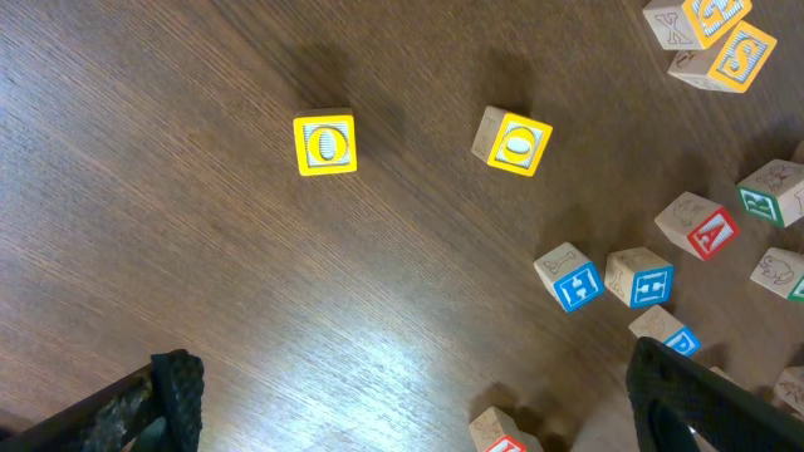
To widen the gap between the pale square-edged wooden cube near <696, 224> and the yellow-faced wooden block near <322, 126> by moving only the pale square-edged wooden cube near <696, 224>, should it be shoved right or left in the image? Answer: right
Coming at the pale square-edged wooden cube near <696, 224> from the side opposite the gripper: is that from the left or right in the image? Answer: right
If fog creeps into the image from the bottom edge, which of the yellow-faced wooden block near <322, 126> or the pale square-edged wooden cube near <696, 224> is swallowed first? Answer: the pale square-edged wooden cube
